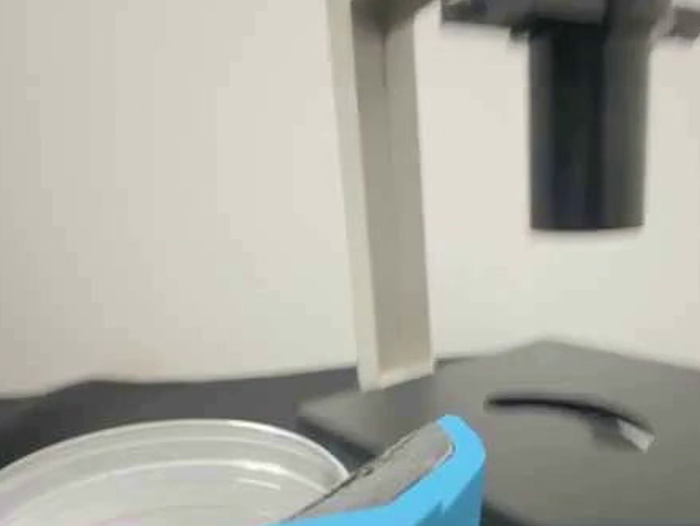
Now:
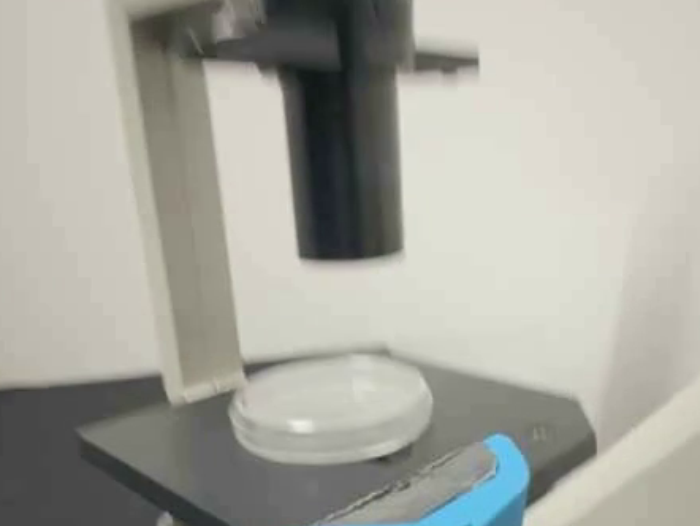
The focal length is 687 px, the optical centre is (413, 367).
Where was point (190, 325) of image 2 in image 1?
[387, 308]
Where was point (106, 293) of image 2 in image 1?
[269, 290]
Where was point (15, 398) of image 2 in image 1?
[184, 387]
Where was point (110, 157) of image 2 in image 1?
[278, 160]
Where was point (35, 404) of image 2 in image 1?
[203, 393]
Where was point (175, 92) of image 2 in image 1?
[386, 74]
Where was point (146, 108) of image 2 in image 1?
[360, 90]
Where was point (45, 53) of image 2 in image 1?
[225, 61]
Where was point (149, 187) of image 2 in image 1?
[359, 169]
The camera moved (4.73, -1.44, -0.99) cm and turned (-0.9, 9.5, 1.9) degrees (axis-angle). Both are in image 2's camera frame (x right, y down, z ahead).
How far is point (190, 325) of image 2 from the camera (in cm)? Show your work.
Match in image 1: (387, 308)
Lens distortion: small
Corrected for the turn = (387, 308) rotated by (0.9, -9.5, -1.9) degrees = (269, 299)
Parallax in x = 269 - 190 = 79 px
Pixels from centre = 269 - 413 = -144 px
Depth = (focal length * move right - pixels from centre * move ahead) / parallax = (687 * 4.73 - (-144) * (-0.99)) / 79 = (3249.51 - 142.56) / 79 = 3106.95 / 79 = 39.3 cm
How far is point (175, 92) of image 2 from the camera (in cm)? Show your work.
Match in image 1: (386, 74)
Lens distortion: small
Corrected for the turn = (386, 74) rotated by (0.9, -9.5, -1.9) degrees = (259, 58)
Parallax in x = 259 - 175 = 84 px
Pixels from centre = 259 - 413 = -154 px
Depth = (focal length * move right - pixels from centre * move ahead) / parallax = (687 * 4.73 - (-154) * (-0.99)) / 84 = (3249.51 - 152.46) / 84 = 3097.05 / 84 = 36.9 cm
